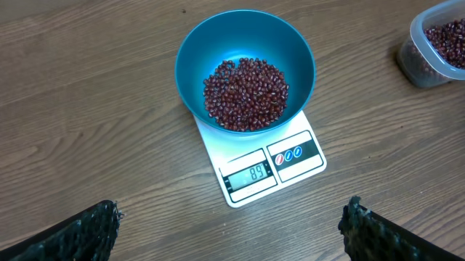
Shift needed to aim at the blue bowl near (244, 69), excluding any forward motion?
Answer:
Adjust 16 mm to the right and 2 mm up.
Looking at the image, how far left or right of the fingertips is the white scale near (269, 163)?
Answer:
Estimate: 50 mm to the right.
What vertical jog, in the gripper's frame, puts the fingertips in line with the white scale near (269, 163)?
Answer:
The gripper's vertical error to the white scale near (269, 163), expressed in its own frame, is 115 mm down.
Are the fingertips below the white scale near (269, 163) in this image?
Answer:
Yes.
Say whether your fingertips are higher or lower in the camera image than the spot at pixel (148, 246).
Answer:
The fingertips are higher in the camera image.
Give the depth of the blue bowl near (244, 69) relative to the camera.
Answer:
That's 344 mm.
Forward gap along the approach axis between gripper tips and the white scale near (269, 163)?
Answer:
208 mm along the approach axis.
